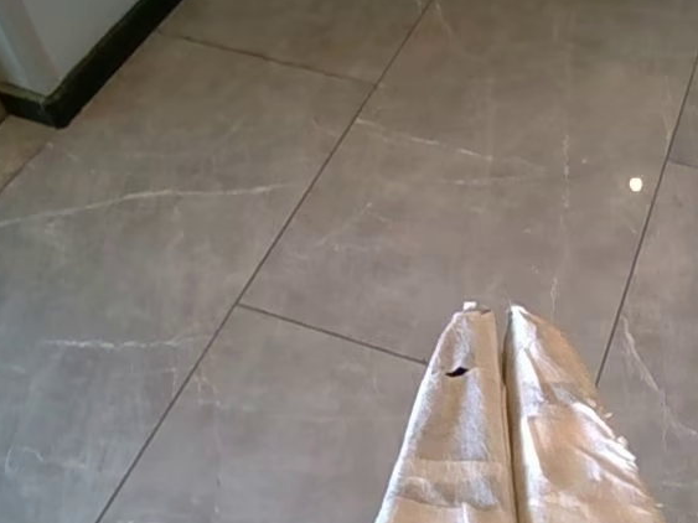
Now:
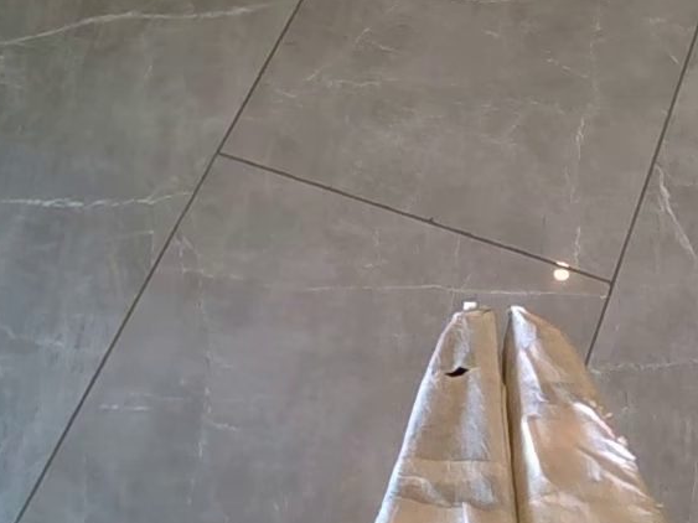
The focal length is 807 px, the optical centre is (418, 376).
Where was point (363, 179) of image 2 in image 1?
[364, 326]
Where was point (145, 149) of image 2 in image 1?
[172, 300]
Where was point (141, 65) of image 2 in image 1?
[173, 231]
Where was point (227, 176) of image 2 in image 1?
[244, 323]
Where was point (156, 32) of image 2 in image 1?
[188, 206]
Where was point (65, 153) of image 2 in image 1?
[101, 302]
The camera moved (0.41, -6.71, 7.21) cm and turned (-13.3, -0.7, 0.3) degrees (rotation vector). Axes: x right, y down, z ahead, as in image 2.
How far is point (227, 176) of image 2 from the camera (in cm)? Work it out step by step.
Match in image 1: (244, 323)
Lens distortion: small
With the camera's turn undone = (244, 323) rotated by (13.3, 0.7, -0.3) degrees = (246, 130)
Disparity in y = 130 - 176 = -46 px
Pixels from centre = 130 - 376 = -246 px
Depth = (focal length * move down - pixels from centre * move ahead) / disparity = (807 * (-6.71) - (-246) * 7.21) / (-46) = (-5414.97 - (-1773.66)) / (-46) = -3641.31 / (-46) = 79.2 cm
